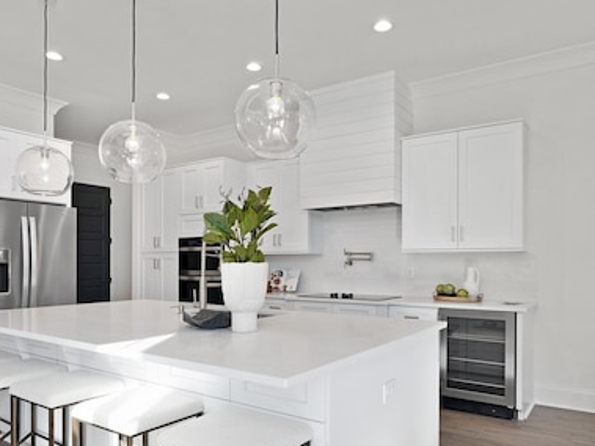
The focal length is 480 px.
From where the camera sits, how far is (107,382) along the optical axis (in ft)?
7.49

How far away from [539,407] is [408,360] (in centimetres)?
233

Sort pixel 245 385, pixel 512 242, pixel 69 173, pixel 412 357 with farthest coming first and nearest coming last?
1. pixel 512 242
2. pixel 69 173
3. pixel 412 357
4. pixel 245 385

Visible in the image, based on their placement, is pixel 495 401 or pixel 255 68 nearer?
pixel 495 401

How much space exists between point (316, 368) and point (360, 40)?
9.87 ft

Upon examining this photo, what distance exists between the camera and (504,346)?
368 cm

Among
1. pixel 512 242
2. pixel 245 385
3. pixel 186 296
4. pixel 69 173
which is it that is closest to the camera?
pixel 245 385

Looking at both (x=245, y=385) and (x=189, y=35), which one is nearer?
(x=245, y=385)

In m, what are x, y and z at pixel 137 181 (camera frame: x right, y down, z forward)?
(-1.00, -0.25, 3.09)

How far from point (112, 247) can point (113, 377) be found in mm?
4757

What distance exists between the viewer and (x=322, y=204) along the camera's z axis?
16.0ft

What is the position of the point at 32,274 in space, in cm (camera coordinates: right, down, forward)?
(-240, 47, 441)

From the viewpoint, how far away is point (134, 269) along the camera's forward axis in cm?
642

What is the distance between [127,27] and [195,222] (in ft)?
8.43

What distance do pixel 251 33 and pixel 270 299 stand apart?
8.15 ft

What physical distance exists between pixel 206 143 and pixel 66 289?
8.88 feet

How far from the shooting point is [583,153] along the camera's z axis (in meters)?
3.94

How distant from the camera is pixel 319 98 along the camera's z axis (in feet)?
16.1

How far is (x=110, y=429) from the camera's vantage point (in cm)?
178

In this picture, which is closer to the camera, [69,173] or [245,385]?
[245,385]

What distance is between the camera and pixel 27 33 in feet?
12.4

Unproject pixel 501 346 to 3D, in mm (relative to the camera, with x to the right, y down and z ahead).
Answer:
(1607, 973, 3702)

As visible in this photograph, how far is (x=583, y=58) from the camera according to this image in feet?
13.0
